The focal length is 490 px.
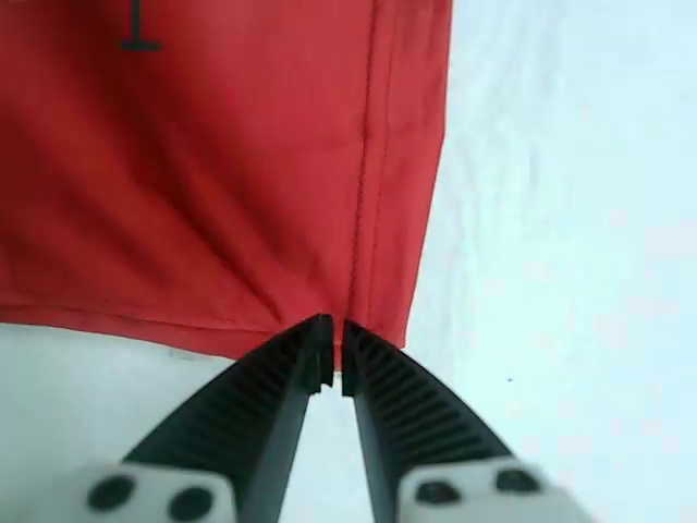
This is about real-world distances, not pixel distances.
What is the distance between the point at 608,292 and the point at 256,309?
13.3 centimetres

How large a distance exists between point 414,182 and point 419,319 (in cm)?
5.4

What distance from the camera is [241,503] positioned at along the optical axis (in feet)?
0.24

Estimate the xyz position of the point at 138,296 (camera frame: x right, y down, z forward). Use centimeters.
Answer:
(-7.5, 1.2, 16.8)

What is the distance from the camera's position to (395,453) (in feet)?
0.28

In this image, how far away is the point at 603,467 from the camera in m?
0.21

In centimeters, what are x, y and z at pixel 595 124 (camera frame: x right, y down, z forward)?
(8.4, -4.9, 17.6)

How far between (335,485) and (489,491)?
14.7 cm

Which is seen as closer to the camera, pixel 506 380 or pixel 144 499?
pixel 144 499

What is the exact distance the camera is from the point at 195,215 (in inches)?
6.27

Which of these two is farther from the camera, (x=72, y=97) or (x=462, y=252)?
(x=462, y=252)

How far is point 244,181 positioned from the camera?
154mm

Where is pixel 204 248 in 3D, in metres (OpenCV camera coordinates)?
(-0.052, -0.004, 0.164)

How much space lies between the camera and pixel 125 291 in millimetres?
167

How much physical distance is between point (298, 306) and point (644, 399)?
0.477ft

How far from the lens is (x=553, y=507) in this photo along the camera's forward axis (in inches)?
2.74

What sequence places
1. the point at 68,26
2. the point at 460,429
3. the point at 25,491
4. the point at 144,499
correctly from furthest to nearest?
the point at 25,491
the point at 68,26
the point at 460,429
the point at 144,499

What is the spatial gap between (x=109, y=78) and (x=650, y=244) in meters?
0.19

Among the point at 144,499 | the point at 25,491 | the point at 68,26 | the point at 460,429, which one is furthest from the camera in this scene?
the point at 25,491

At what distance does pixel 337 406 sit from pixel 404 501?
0.13 metres

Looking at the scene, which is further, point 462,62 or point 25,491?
point 25,491

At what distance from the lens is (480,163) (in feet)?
0.58

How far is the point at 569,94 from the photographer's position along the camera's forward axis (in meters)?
0.17
